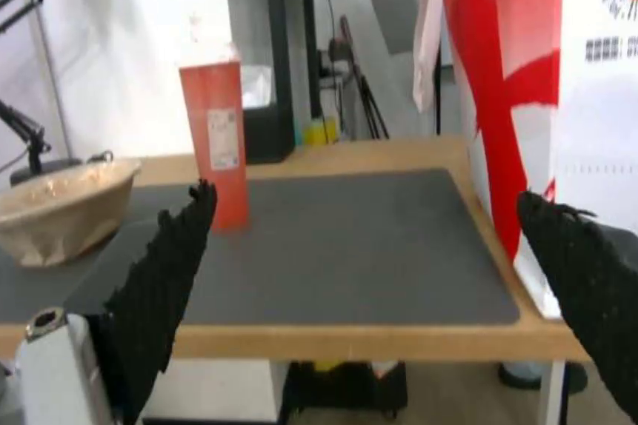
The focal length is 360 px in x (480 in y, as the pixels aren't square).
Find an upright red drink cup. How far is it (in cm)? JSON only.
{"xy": [216, 144], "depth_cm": 47.1}
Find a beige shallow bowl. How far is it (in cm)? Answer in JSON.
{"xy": [53, 207], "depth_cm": 42.0}
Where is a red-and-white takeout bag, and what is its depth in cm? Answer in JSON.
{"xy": [573, 79], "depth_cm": 26.4}
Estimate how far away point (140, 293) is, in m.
0.080
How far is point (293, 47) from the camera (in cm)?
134.0
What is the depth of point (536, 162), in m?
0.290
